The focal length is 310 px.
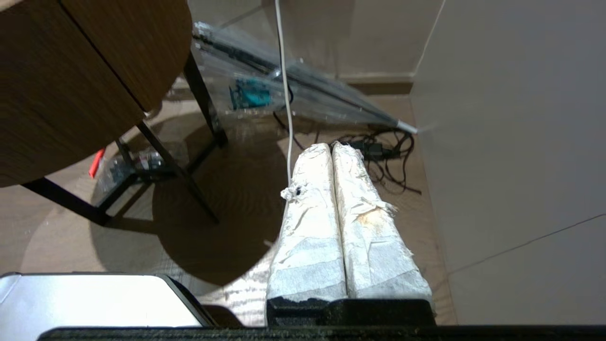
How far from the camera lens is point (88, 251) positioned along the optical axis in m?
0.728

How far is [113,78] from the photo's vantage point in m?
0.290

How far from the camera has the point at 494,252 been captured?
18.97 inches

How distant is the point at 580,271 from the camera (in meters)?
0.326

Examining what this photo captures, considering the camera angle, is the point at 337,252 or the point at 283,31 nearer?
the point at 337,252

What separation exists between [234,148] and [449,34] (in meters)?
0.581

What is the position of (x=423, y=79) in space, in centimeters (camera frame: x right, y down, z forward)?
(29.4, -23.0, 74.8)

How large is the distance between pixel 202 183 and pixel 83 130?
513mm

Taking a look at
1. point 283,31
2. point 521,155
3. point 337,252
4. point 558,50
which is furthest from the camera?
point 283,31

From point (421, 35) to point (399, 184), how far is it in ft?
1.165

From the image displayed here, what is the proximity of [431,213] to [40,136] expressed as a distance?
73.0 centimetres

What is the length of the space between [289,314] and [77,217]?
91.1 centimetres

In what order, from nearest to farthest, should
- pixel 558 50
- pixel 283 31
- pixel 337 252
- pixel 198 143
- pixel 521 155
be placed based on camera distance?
pixel 337 252
pixel 558 50
pixel 521 155
pixel 283 31
pixel 198 143

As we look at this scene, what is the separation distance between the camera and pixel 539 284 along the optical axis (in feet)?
1.265

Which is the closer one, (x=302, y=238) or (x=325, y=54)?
(x=302, y=238)

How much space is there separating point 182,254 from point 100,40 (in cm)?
57.3

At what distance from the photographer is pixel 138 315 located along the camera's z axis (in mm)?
431

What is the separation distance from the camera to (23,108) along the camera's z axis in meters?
0.250

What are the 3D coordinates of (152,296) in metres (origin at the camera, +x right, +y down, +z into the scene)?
(-0.222, 0.180, 0.442)

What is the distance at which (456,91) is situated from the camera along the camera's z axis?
0.596 meters

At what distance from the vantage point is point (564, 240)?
34.5 centimetres

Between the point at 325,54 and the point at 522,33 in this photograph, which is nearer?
the point at 522,33

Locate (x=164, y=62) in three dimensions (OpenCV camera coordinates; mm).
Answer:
(-158, -124, 341)
